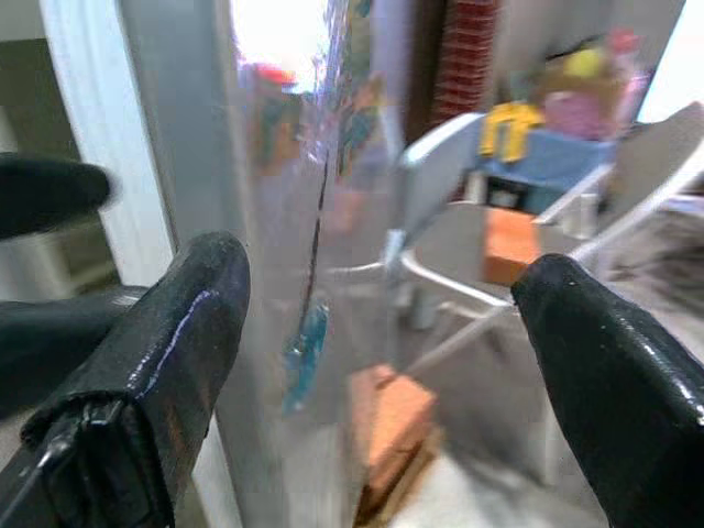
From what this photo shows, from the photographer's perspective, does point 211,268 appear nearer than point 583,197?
Yes

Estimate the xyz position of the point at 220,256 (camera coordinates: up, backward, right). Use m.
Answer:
(0.001, -0.088, -0.026)

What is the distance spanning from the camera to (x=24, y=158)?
154 millimetres

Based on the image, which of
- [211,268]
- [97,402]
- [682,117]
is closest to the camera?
[97,402]

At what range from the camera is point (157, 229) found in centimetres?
16.3

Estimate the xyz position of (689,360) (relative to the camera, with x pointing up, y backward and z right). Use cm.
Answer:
(-1.4, -6.3, 4.8)

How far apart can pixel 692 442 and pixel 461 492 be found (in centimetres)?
100.7

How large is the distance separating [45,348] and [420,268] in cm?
84.0

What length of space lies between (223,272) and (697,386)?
7.8 centimetres

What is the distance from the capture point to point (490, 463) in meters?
0.984

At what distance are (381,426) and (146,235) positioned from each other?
76.7 cm

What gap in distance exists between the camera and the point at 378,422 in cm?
85.1

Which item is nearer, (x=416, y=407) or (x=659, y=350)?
(x=659, y=350)

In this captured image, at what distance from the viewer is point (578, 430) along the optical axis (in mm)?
80

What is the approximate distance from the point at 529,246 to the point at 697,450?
2.908ft

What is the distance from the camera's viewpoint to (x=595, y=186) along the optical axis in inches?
39.37

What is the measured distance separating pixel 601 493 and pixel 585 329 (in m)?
0.027

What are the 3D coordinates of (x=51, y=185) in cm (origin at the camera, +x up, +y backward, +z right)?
(2.6, -15.4, -10.5)

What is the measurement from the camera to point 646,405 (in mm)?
64

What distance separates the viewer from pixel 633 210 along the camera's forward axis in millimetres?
653

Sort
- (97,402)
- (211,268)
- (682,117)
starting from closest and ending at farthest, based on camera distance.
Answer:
(97,402), (211,268), (682,117)

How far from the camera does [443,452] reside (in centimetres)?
100.6

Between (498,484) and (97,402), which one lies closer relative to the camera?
(97,402)
